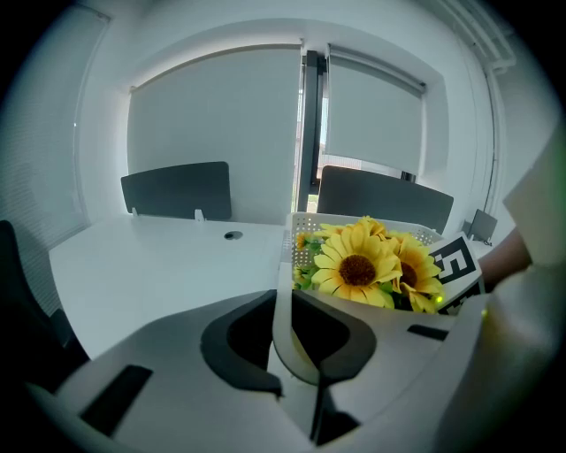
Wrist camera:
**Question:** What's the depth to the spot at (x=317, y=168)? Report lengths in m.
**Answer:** 0.727 metres

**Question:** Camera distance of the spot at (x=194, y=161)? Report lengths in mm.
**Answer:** 611 millimetres

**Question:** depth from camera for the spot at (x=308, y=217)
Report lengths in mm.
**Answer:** 240 millimetres

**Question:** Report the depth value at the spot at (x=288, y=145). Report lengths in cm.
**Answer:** 57.9 centimetres

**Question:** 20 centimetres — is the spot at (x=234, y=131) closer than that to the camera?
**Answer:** no

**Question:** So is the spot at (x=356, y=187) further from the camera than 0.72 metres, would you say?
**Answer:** no

